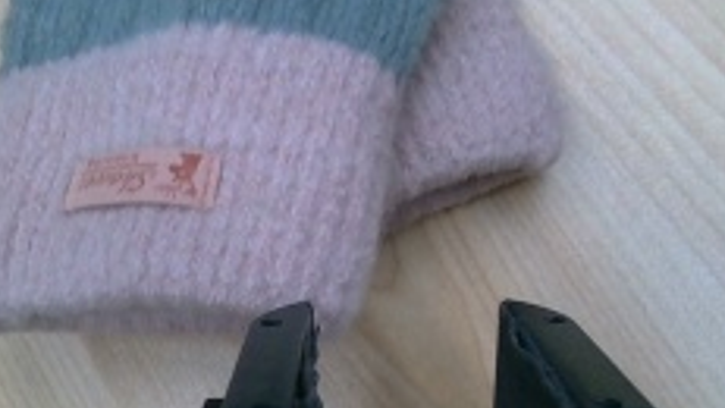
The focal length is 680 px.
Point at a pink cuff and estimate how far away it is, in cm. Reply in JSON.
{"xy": [171, 183], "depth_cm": 11.9}
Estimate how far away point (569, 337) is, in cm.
8.8
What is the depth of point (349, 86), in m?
0.121
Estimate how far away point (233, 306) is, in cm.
11.6
